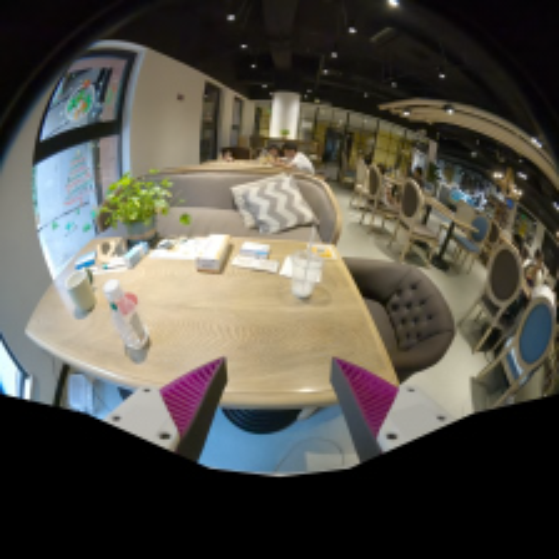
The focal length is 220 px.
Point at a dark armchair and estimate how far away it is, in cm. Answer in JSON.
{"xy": [413, 313], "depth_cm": 81.3}
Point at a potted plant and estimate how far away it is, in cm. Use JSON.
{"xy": [131, 205], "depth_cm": 60.5}
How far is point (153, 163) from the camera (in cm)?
188.1
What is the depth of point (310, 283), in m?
0.570
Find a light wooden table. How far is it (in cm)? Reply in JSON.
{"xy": [238, 325], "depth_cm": 49.2}
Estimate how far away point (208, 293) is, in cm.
56.6
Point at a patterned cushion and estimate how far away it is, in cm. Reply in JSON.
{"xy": [270, 205], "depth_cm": 138.2}
